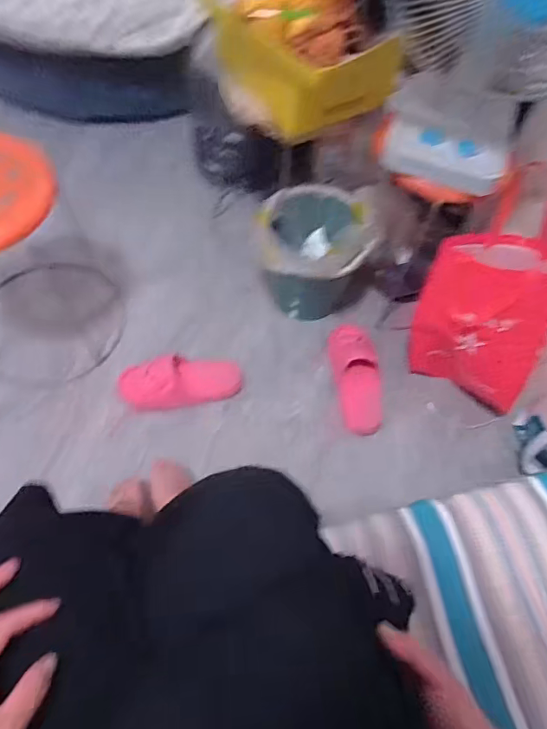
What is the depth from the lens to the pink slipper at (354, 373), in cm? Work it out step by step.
Edge pixels: (345, 324), (370, 434)
Physical size across the view ≈ 25.5 cm
Size in pixels = √((370 - 345)² + (434 - 324)²) = 113 px
Focal length ≈ 480 px
Distance from the camera = focal length × physical size / size in pixels = 480 × 25.5 / 113 = 108.3 cm
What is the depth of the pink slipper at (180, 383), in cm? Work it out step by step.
Edge pixels: (118, 390), (240, 369)
Physical size across the view ≈ 26.9 cm
Size in pixels = √((240 - 118)² + (390 - 369)²) = 124 px
Distance from the camera = focal length × physical size / size in pixels = 480 × 26.9 / 124 = 104.1 cm
